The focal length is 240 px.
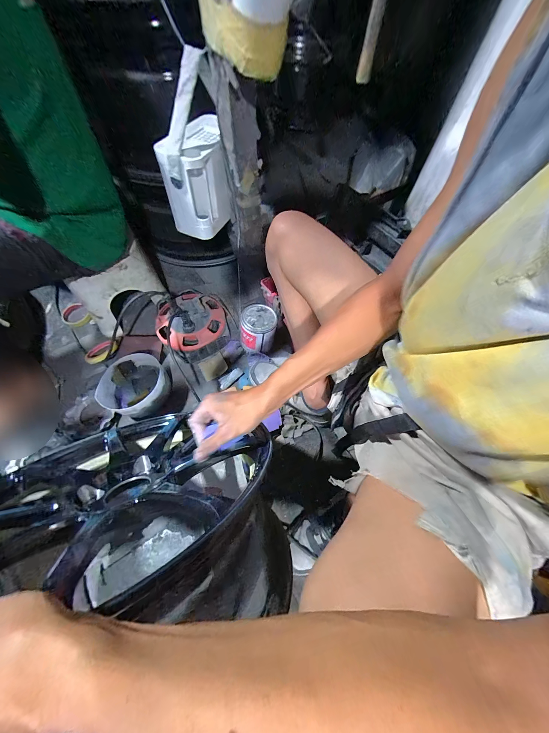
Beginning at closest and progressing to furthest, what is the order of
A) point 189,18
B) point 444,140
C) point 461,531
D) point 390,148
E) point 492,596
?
point 492,596 → point 461,531 → point 189,18 → point 444,140 → point 390,148

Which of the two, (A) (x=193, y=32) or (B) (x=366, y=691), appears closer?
(B) (x=366, y=691)

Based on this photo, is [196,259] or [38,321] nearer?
[38,321]

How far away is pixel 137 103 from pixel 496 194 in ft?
2.43

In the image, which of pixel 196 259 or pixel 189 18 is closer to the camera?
pixel 189 18

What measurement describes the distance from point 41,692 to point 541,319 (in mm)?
328

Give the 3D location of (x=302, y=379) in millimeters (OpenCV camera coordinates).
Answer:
(39, 18, 347)

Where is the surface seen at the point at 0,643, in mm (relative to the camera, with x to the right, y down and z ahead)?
(-139, 141, 124)

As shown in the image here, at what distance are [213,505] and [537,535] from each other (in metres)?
0.35

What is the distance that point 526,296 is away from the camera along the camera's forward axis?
0.15 m

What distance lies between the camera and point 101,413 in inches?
26.03

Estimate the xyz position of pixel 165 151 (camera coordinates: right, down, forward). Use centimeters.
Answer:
(-19.3, -38.0, 43.3)

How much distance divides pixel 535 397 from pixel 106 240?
746 millimetres

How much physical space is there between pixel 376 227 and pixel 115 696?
0.73 meters

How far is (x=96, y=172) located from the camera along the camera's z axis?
60.4cm

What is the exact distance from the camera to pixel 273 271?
0.53 m

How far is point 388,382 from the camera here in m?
0.36

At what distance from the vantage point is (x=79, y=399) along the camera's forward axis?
66.5 cm

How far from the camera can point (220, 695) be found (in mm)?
120

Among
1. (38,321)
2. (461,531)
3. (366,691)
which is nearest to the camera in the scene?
(366,691)

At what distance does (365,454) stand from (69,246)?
709 millimetres

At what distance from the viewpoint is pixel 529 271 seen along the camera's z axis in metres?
0.14

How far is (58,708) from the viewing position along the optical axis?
0.11 meters
